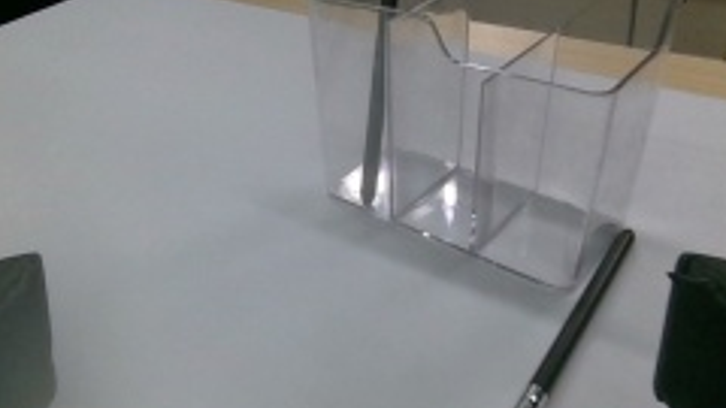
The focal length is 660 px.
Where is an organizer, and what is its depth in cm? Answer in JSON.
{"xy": [497, 71], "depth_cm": 22.2}
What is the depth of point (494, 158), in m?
0.242
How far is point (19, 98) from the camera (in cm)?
46.1
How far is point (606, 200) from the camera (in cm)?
23.9
